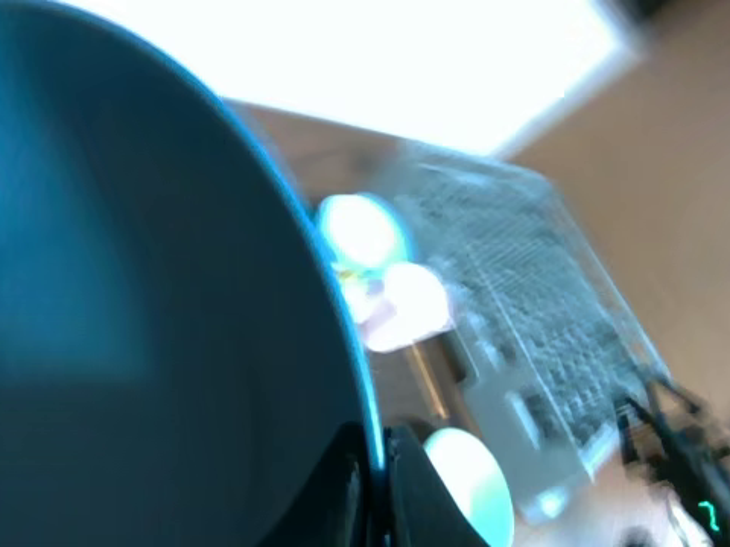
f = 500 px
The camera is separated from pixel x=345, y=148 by 0.754 m.
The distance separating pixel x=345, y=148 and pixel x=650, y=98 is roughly 0.660 m.
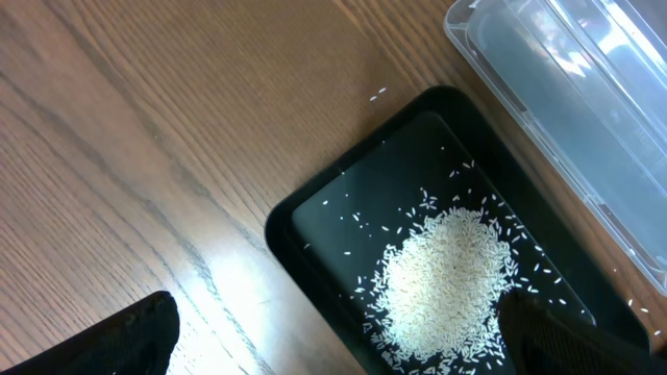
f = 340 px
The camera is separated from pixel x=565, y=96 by 0.291 m.
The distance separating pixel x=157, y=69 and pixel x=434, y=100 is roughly 0.235 m.
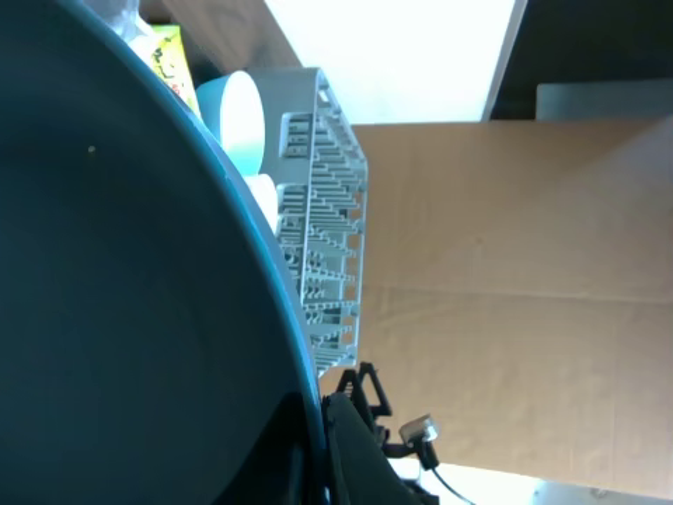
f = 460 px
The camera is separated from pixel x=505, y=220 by 1.112 m.
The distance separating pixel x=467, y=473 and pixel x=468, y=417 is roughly 0.157 m.
